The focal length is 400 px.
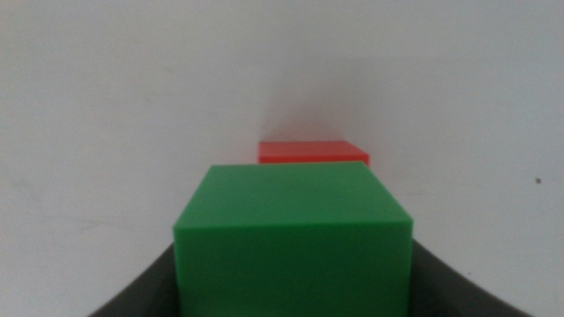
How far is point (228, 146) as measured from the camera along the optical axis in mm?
219

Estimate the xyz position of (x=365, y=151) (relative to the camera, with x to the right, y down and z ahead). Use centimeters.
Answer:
(4.8, -0.4, 23.0)

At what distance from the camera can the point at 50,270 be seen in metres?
0.220

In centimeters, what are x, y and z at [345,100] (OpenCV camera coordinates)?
(3.6, -3.3, 22.6)

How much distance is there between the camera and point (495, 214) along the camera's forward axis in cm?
24.0

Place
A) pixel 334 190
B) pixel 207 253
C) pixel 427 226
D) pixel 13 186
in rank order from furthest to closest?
pixel 427 226
pixel 13 186
pixel 334 190
pixel 207 253

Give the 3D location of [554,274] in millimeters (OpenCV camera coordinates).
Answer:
(170, 72, 249)

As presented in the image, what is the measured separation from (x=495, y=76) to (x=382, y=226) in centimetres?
17.6

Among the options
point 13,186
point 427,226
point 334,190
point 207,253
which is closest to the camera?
point 207,253

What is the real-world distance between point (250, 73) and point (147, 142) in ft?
0.219

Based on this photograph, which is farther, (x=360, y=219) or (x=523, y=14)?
(x=523, y=14)

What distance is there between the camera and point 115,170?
0.708 ft

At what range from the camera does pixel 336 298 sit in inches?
3.91

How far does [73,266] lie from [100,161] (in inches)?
2.39

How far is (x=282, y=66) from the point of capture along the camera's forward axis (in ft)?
0.714

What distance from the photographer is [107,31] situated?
20.5cm

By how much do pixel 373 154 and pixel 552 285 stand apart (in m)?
0.144

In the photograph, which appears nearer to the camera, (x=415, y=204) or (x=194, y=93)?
(x=194, y=93)

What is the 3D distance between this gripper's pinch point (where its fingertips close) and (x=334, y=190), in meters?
0.025

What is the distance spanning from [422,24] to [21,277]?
261mm

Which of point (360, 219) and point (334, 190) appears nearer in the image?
point (360, 219)

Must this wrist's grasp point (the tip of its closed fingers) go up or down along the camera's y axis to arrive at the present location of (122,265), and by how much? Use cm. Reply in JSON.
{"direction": "down", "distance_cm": 2.9}

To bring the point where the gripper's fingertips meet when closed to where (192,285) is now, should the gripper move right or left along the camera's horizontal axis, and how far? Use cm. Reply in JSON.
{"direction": "left", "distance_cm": 2.5}

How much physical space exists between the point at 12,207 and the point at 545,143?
0.990 ft

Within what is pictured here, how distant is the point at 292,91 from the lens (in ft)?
0.722

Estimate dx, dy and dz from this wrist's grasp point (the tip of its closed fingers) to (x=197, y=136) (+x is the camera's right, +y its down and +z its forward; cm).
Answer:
(-5.0, -4.3, 9.8)

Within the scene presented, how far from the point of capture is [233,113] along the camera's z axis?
21.7 centimetres
